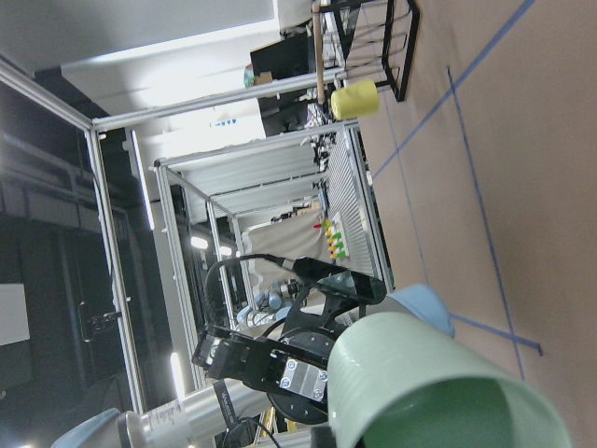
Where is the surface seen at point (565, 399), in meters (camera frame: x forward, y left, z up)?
(0.557, -0.345, -0.230)

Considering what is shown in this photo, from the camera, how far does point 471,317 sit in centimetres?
82.9

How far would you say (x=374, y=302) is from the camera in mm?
363

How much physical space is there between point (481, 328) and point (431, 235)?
24.8 cm

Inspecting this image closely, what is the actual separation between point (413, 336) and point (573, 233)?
0.399m

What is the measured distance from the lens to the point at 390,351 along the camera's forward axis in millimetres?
160

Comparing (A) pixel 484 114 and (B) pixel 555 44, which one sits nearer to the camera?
(B) pixel 555 44

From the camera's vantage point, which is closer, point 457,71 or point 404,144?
point 457,71

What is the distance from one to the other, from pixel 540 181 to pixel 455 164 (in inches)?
9.60

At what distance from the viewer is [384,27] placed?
967mm

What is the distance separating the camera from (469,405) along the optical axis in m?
0.194

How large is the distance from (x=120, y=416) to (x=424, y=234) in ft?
2.378

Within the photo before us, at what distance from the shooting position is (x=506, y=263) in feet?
2.096

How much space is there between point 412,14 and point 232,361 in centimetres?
69.0

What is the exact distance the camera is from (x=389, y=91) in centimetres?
105.4

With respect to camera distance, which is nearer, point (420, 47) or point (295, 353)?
point (295, 353)

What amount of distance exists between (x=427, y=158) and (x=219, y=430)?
0.631 meters

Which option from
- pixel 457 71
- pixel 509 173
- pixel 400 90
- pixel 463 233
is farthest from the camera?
pixel 400 90

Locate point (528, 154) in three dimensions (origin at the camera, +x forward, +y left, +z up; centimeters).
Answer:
(52.2, -27.7, 8.3)

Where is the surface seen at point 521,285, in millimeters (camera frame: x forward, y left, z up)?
(608, -314, -88)

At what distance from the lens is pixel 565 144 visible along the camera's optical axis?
0.450m

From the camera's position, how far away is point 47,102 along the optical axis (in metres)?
1.230

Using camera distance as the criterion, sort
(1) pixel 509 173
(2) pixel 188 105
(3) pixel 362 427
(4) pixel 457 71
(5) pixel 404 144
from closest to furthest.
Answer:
1. (3) pixel 362 427
2. (1) pixel 509 173
3. (4) pixel 457 71
4. (5) pixel 404 144
5. (2) pixel 188 105
